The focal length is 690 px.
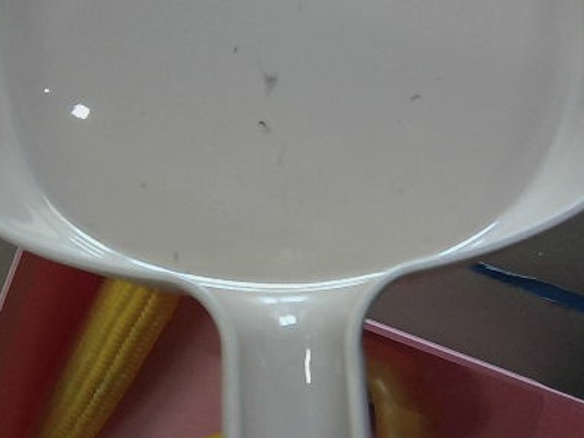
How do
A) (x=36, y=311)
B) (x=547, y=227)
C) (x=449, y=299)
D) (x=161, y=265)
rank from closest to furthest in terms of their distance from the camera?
1. (x=547, y=227)
2. (x=161, y=265)
3. (x=36, y=311)
4. (x=449, y=299)

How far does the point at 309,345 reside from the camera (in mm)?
140

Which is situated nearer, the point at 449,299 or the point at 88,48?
the point at 88,48

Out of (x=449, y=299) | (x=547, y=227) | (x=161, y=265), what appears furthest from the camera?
(x=449, y=299)

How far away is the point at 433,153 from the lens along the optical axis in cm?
21.9

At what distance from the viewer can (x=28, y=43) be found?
229mm

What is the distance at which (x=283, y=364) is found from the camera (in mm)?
138

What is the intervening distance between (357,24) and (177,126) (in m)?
0.070

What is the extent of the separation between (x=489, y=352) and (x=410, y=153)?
0.861 ft

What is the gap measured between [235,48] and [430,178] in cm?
7.8

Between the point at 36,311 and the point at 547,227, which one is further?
the point at 36,311

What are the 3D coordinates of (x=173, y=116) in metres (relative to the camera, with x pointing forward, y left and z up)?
(0.223, 0.039, 0.034)

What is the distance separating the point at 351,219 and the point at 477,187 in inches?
1.55

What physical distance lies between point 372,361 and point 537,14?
0.831 ft

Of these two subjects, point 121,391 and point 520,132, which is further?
point 121,391

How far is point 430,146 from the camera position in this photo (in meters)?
0.221

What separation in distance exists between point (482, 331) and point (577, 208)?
289 millimetres

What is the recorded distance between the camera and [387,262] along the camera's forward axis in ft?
0.661

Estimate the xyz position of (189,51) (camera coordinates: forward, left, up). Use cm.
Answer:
(23.1, 3.5, 5.7)

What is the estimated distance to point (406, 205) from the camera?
0.696 feet

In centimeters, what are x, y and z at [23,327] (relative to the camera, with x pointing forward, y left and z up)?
(41.4, 16.4, -6.6)

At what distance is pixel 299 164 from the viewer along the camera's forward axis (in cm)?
21.9

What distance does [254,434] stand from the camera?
0.133 m
